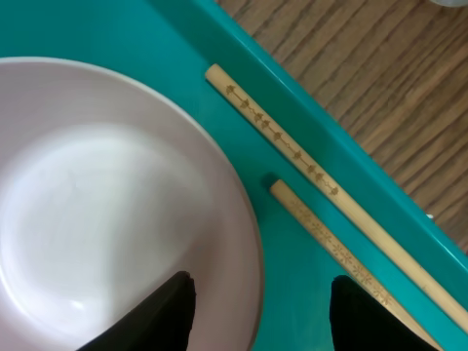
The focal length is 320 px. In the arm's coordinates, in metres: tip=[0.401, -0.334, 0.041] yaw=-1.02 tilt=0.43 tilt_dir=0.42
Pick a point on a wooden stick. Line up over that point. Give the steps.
Wooden stick: pixel (218, 78)
Where the gripper would land: (255, 251)
Error right in the image ~ -0.016 m
Error up in the image ~ 0.072 m
Image right, in the arm's axes = (cos(yaw), sin(yaw)) = (cos(-1.02), sin(-1.02)) = (0.523, -0.852)
Image up, in the arm's axes = (-sin(yaw), cos(yaw)) = (0.852, 0.523)
Move = error right * image right + error up * image up = -0.016 * (0.523, -0.852) + 0.072 * (0.852, 0.523) = (0.053, 0.051) m
Target = tip + move = (0.401, -0.334) + (0.053, 0.051) = (0.454, -0.283) m
Distance to move = sqrt(0.053**2 + 0.051**2) = 0.074 m
Lined up before the move (within 0.02 m)? 0.074 >= 0.02, so no
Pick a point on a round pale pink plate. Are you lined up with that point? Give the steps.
Round pale pink plate: pixel (101, 205)
Where the gripper would land: (255, 251)
Error right in the image ~ -0.060 m
Error up in the image ~ 0.022 m
Image right, in the arm's axes = (cos(yaw), sin(yaw)) = (cos(-1.02), sin(-1.02)) = (0.523, -0.852)
Image up, in the arm's axes = (-sin(yaw), cos(yaw)) = (0.852, 0.523)
Move = error right * image right + error up * image up = -0.060 * (0.523, -0.852) + 0.022 * (0.852, 0.523) = (-0.013, 0.063) m
Target = tip + move = (0.401, -0.334) + (-0.013, 0.063) = (0.388, -0.271) m
Distance to move = sqrt((-0.013)**2 + 0.063**2) = 0.064 m
Lined up (within 0.02 m)? 0.064 >= 0.02, so no
